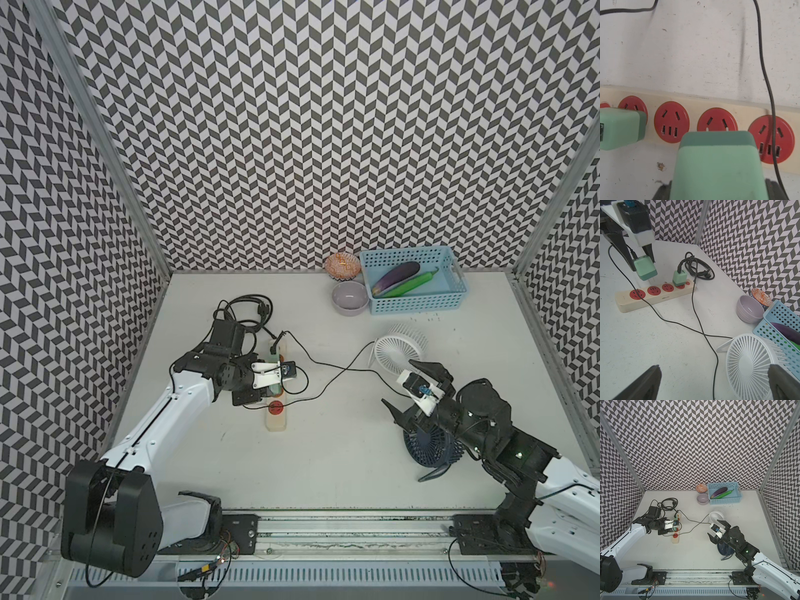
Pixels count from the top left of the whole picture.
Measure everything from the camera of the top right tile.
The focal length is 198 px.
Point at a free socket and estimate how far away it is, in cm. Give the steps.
Position in the image: (671, 121)
Endpoints: (659, 136), (683, 107)
Size in the image = sqrt((683 - 659)^2 + (136 - 107)^2) = 38 px
Physical size ≈ 3.6 cm
Distance = focal length * physical size / size in the image = 198 * 3.6 / 38 = 18.8 cm
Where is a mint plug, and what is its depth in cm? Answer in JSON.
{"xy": [718, 180], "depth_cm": 7.7}
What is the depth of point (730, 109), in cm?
17.1
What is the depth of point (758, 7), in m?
0.187
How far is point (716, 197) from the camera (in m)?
0.072
